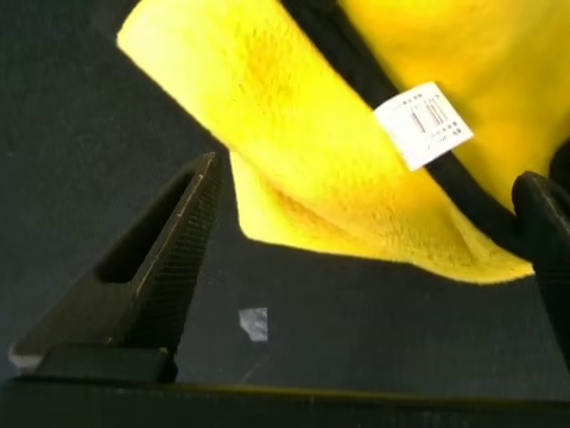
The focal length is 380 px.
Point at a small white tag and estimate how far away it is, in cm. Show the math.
Pixel: (423, 124)
Edge pixels: (403, 93), (442, 152)
Size in pixels = sqrt((442 - 403)^2 + (152 - 93)^2) = 71 px
Physical size ≈ 2.7 cm
Distance = focal length * physical size / size in pixels = 380 * 2.7 / 71 = 14.5 cm
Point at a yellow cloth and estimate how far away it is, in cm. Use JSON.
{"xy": [525, 58], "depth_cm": 14.8}
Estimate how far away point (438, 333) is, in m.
0.224
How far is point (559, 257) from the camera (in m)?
0.092
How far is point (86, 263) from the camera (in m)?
0.219
